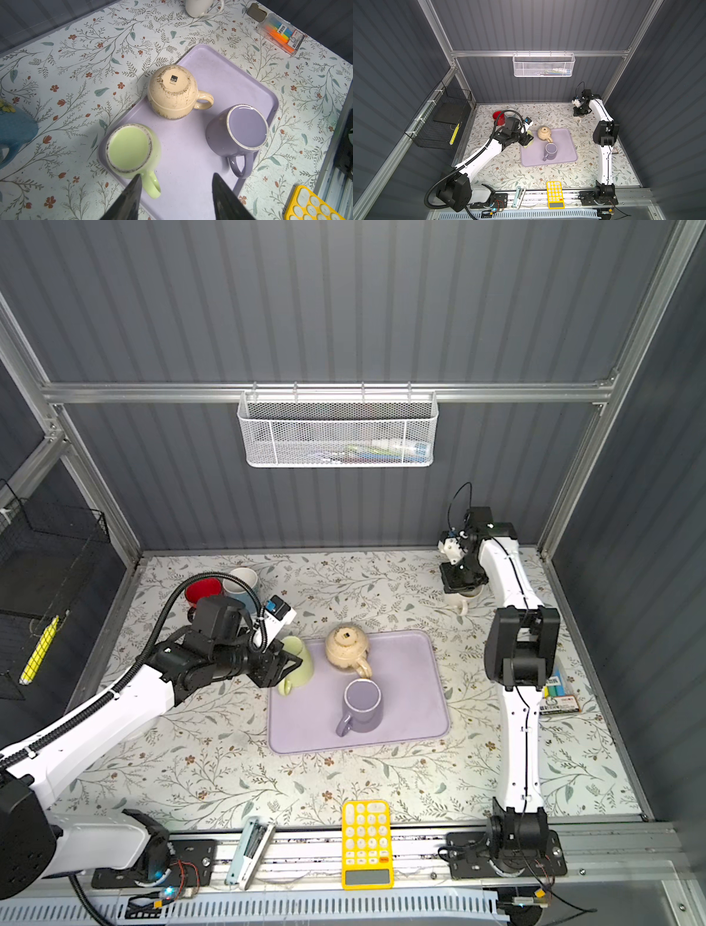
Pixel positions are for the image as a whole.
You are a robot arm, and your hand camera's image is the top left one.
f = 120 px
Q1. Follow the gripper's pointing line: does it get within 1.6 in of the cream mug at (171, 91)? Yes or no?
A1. yes

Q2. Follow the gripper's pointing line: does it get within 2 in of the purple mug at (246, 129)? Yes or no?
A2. no

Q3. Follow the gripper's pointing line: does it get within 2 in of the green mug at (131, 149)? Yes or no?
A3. no

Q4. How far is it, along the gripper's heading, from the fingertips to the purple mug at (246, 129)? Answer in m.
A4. 0.108 m

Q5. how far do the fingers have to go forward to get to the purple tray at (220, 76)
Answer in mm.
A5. 281 mm

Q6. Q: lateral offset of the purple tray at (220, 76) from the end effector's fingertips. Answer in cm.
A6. 12.3 cm to the right

